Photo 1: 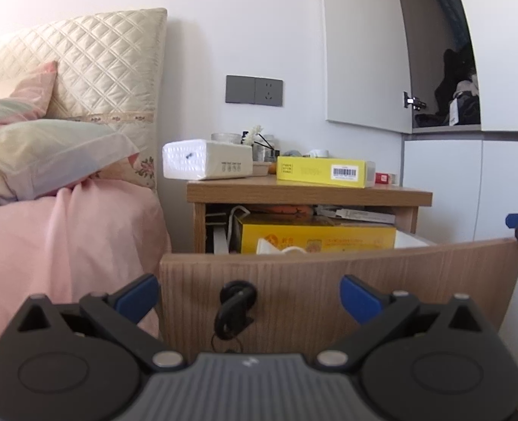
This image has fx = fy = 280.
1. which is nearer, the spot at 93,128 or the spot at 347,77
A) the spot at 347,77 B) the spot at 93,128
B) the spot at 93,128
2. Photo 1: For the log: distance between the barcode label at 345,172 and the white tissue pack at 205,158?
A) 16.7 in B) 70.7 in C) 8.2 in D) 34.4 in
C) 8.2 in
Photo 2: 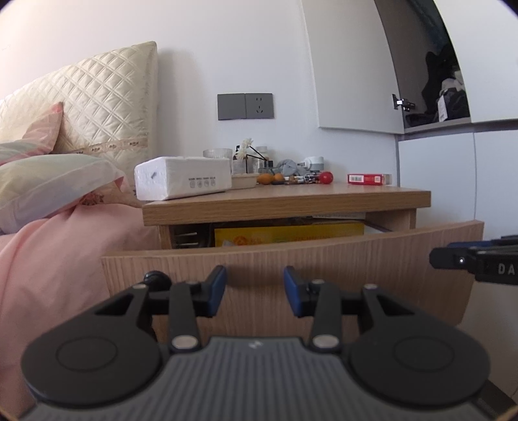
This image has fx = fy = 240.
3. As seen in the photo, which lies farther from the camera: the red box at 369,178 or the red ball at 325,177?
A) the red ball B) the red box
A) the red ball
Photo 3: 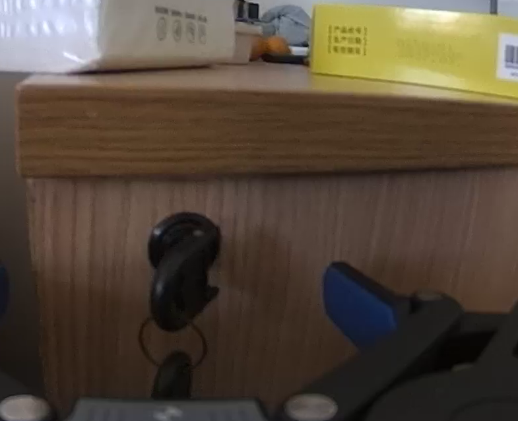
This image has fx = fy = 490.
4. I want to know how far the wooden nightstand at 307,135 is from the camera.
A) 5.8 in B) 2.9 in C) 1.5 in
A) 5.8 in
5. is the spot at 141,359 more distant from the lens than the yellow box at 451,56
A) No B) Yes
A) No
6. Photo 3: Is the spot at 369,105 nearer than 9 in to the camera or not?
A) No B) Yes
B) Yes
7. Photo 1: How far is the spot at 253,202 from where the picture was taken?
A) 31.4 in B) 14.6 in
B) 14.6 in
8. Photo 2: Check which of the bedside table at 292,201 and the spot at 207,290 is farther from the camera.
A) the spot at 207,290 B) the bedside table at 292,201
B) the bedside table at 292,201
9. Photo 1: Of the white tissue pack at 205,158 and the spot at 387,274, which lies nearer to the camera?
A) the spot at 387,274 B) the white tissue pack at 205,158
A) the spot at 387,274
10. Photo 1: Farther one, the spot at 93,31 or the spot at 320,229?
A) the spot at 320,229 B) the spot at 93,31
B) the spot at 93,31
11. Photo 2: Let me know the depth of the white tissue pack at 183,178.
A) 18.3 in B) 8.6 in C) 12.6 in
C) 12.6 in
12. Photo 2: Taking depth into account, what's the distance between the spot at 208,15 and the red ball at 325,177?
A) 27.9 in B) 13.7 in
A) 27.9 in
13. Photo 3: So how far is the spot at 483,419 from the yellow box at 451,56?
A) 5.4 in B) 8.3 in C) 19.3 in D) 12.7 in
B) 8.3 in
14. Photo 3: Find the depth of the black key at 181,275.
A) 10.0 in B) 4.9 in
B) 4.9 in
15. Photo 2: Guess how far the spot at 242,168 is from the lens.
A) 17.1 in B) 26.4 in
B) 26.4 in
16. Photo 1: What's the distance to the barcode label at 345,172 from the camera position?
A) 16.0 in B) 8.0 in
A) 16.0 in
